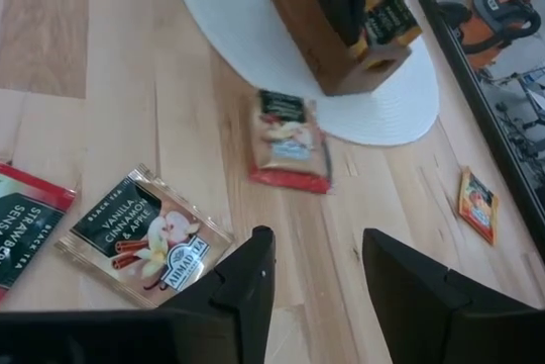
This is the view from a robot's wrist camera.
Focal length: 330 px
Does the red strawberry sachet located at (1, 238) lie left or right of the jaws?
left

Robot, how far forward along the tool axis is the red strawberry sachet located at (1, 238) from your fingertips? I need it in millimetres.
40

